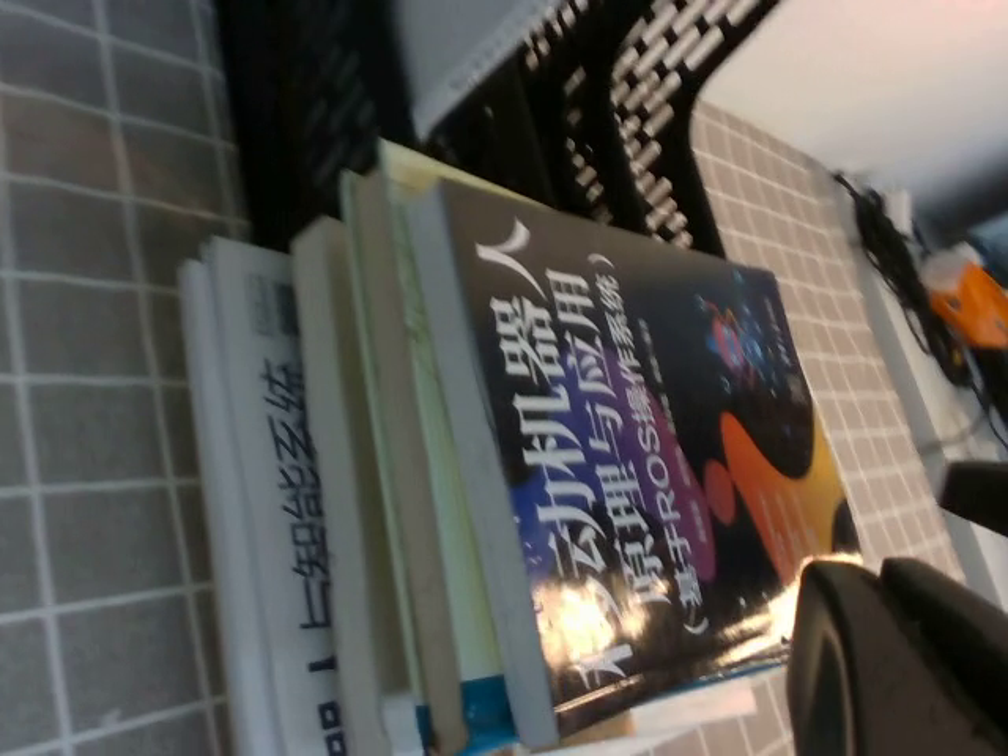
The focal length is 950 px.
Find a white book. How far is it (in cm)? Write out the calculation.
Position in the image: (257, 361)
Opposite edges: (208, 505), (320, 491)
Apparent span = √((320 − 208)² + (505 − 491)²) = 113 px
Physical span ≈ 4.0 cm
Distance from the camera = focal length × physical span ÷ apparent span = 950 × 4.0 ÷ 113 = 33.6 cm
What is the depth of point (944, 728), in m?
0.075
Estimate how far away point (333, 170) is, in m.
0.415
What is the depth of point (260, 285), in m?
0.373
